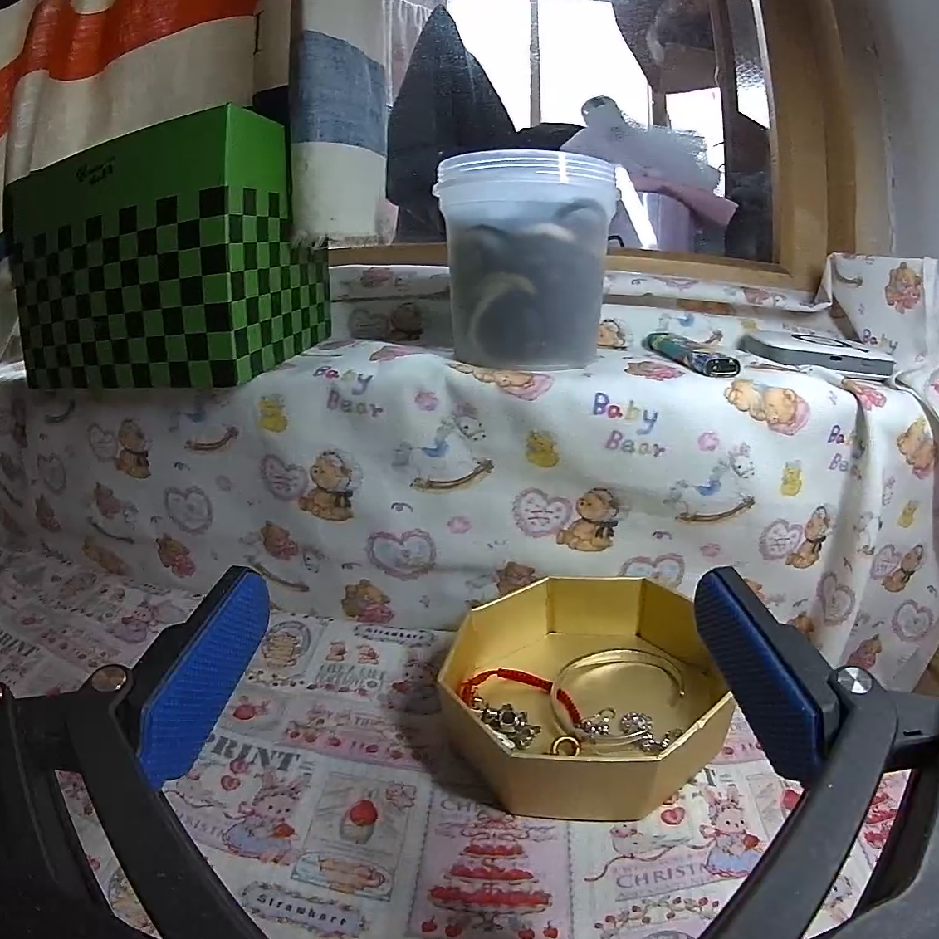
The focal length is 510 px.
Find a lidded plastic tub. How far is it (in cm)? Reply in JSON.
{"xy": [526, 261], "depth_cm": 22.9}
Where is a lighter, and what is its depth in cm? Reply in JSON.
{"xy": [692, 355], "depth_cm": 25.3}
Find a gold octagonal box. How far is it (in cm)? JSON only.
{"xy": [584, 775], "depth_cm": 13.9}
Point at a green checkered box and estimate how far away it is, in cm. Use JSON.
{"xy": [160, 276], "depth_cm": 20.0}
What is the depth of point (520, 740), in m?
0.185
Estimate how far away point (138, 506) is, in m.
0.265
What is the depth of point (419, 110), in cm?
48.6
